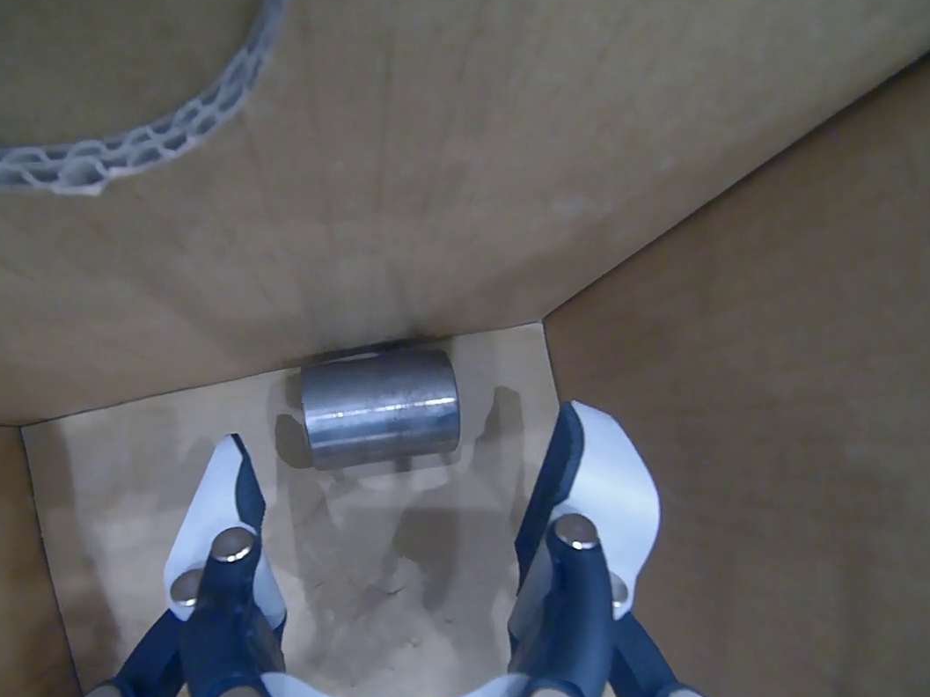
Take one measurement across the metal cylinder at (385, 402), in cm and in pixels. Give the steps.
Real span ~ 5.2 cm
Endpoints: (303, 414), (458, 392)
Span in the image = sqrt((458 - 303)**2 + (414 - 392)**2) = 157 px
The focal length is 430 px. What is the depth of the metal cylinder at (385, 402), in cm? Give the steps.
Distance = focal length * real span / span in the image = 430 * 5.2 / 157 = 14.2 cm
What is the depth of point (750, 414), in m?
0.091
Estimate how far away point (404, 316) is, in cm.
13.4
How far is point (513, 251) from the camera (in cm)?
10.0
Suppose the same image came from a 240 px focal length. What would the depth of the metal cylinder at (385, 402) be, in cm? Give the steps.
Distance = focal length * real span / span in the image = 240 * 5.2 / 157 = 7.9 cm
